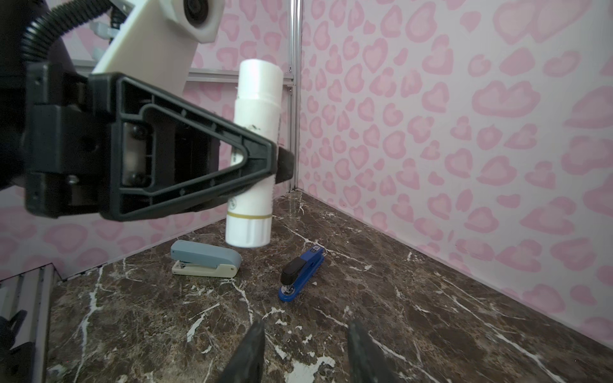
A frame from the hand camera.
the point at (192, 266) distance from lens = 48.7 centimeters.
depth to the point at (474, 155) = 48.4 centimeters.
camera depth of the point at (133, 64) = 12.4 centimeters.
